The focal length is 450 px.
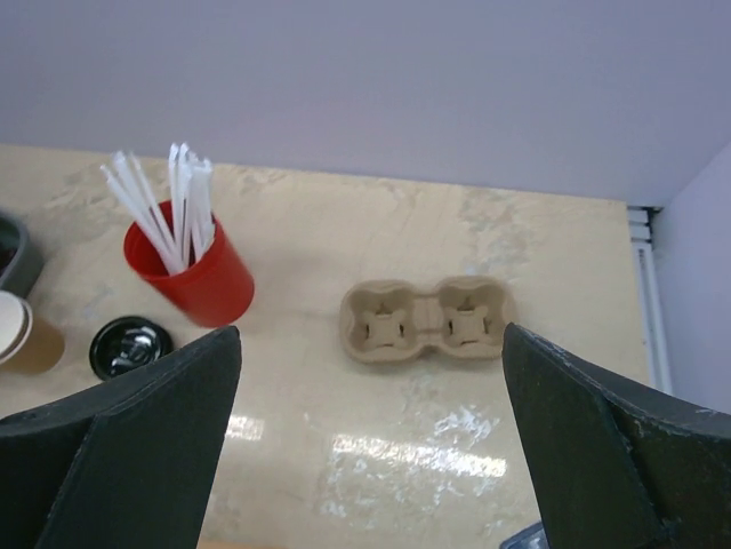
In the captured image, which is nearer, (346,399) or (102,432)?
(102,432)

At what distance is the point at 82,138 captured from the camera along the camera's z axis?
2.407 feet

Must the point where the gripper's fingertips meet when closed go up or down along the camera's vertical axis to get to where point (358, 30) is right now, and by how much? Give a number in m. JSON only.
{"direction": "up", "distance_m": 0.300}

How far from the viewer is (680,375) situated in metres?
0.585

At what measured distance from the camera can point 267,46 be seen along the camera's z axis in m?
0.535

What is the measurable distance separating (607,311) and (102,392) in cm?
63.6

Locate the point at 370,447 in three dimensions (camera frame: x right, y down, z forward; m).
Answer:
(-0.005, 0.200, 0.540)

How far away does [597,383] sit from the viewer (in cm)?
9.4

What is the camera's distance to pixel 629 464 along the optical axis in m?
0.076

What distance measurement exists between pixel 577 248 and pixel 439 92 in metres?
0.299

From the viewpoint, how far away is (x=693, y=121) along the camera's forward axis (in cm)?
54.1

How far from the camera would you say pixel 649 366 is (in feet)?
1.897

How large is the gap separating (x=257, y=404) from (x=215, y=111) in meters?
0.413

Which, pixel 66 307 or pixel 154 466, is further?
pixel 66 307

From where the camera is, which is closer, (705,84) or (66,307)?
(705,84)

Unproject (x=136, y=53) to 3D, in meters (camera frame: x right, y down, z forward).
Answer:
(-0.305, -0.292, 0.569)

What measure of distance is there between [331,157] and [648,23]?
426mm

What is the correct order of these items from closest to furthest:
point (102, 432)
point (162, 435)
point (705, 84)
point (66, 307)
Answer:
point (102, 432) → point (162, 435) → point (705, 84) → point (66, 307)

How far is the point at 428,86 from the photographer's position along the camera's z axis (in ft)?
1.815

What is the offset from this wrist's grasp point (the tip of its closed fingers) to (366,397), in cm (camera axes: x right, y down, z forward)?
(-0.9, 12.8, 41.6)

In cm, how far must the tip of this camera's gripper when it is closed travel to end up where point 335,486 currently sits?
43.5

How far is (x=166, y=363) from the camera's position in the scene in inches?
4.23

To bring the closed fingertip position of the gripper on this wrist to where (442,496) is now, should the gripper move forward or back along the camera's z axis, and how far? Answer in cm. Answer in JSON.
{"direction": "forward", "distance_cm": 36.4}

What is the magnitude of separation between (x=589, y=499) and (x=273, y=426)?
1.679 feet

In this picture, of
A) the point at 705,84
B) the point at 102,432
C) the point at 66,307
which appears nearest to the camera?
the point at 102,432

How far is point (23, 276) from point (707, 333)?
35.56 inches

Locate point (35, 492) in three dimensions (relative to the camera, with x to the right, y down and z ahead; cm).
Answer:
(-4.6, 2.8, 6.0)
